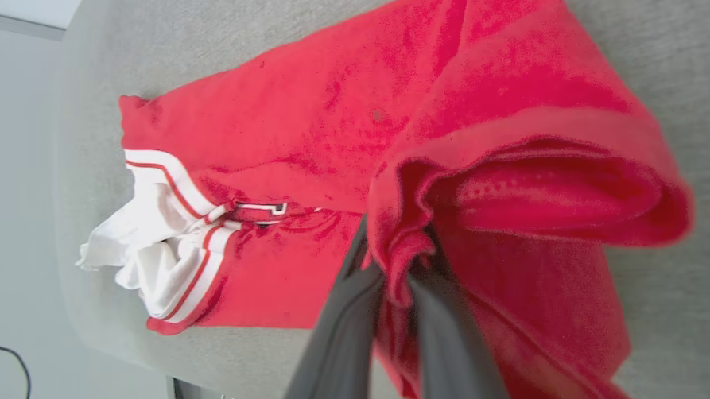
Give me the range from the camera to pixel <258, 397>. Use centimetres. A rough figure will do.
26

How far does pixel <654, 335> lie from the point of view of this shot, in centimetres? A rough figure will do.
12

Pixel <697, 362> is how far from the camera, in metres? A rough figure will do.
0.11

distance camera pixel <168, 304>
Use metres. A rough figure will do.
0.30

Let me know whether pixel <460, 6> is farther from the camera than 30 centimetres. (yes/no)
no

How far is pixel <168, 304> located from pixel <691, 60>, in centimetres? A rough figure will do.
33

